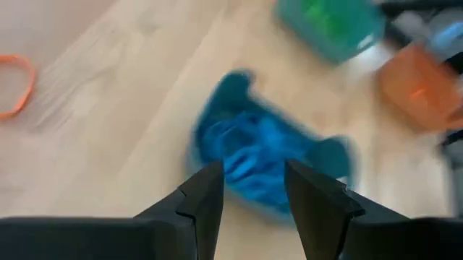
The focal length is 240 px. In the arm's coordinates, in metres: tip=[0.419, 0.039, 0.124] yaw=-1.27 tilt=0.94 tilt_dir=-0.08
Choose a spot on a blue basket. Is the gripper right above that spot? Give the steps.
Blue basket: pixel (271, 155)
Going straight down, the gripper lands at: (184, 212)
Offset right in the picture ≈ 0.065 m
Offset up in the picture ≈ 0.049 m
Picture right, in the arm's axes = (cos(yaw), sin(yaw)) = (cos(-1.27), sin(-1.27)) = (0.296, -0.955)
Picture up, in the arm's axes = (-sin(yaw), cos(yaw)) = (0.955, 0.296)
Move = offset right × picture right + offset up × picture up = 0.065 × (0.296, -0.955) + 0.049 × (0.955, 0.296) = (0.066, -0.048) m
Goal = tip + move = (0.419, 0.039) + (0.066, -0.048) = (0.485, -0.009) m
Distance to move = √(0.066² + (-0.048)²) = 0.082 m
Lined up (within 0.02 m)? 0.082 ≥ 0.02, so no
